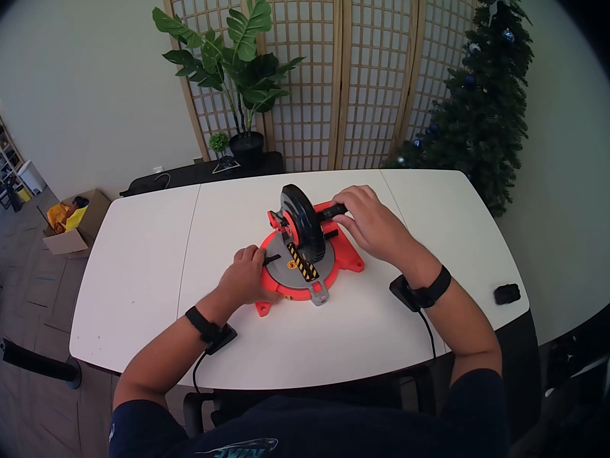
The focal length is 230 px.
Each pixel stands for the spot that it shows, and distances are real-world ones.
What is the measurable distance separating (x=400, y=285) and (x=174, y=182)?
126.7cm

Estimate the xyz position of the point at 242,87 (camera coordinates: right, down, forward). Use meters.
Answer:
(-0.253, -0.604, 0.835)

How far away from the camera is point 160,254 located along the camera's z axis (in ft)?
2.521

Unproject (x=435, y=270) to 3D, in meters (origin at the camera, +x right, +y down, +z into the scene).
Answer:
(0.195, 0.060, 0.305)

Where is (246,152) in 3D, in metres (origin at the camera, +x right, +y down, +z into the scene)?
(-0.304, -0.404, 1.158)

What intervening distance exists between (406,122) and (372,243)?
1.273 m

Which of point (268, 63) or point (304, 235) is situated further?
point (268, 63)

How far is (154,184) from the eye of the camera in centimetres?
115.0

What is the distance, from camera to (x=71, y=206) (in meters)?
1.213

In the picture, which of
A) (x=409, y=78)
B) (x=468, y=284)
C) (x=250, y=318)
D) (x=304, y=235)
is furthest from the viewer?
(x=409, y=78)

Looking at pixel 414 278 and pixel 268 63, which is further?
pixel 268 63

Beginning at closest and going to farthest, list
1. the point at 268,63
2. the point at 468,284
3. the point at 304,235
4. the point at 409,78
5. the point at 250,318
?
the point at 304,235 < the point at 250,318 < the point at 468,284 < the point at 268,63 < the point at 409,78

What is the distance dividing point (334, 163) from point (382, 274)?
3.417 ft

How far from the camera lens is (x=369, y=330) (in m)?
0.455

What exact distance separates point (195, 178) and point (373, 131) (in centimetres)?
106.0

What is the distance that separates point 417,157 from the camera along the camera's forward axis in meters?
1.102

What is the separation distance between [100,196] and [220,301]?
5.383ft

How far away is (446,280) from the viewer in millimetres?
301

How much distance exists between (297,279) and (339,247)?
120 mm

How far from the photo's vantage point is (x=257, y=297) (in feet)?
1.364

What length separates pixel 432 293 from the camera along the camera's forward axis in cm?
30.3

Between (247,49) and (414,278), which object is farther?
(247,49)

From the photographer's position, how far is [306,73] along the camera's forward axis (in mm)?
979
